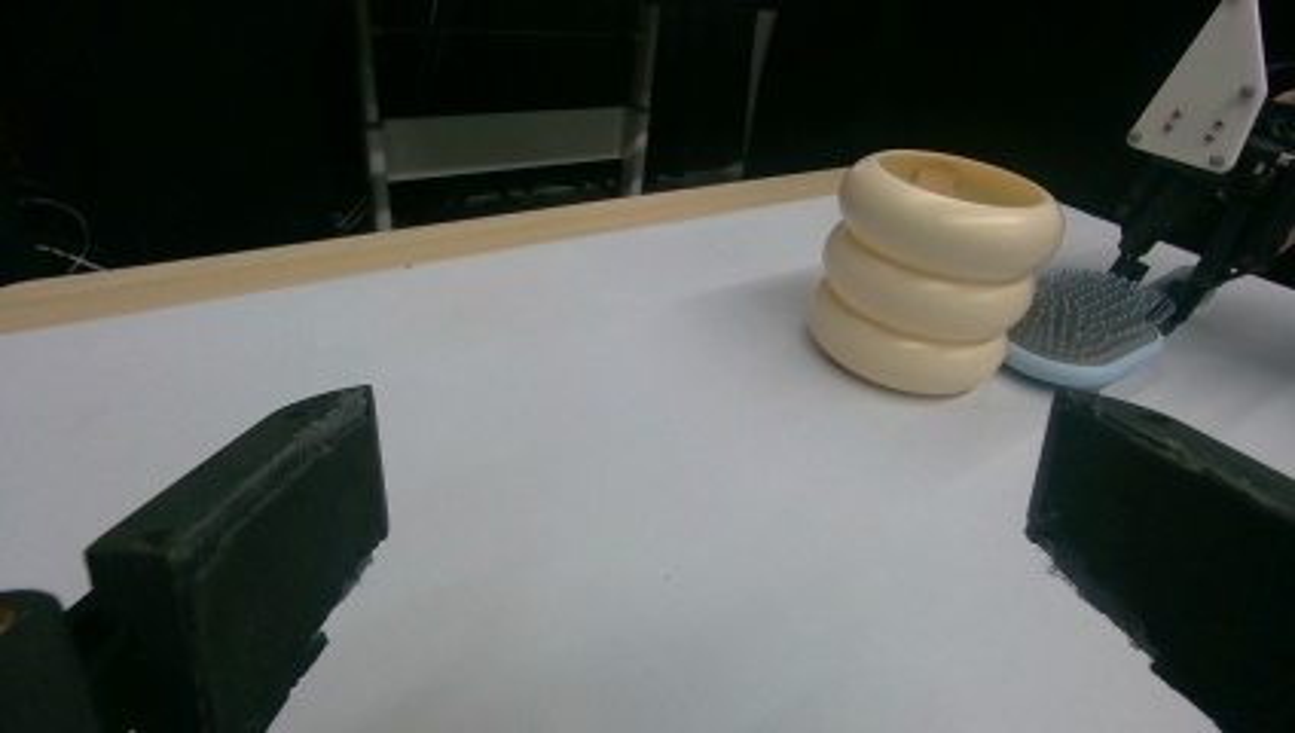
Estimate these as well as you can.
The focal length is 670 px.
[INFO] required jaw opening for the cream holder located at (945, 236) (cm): 10
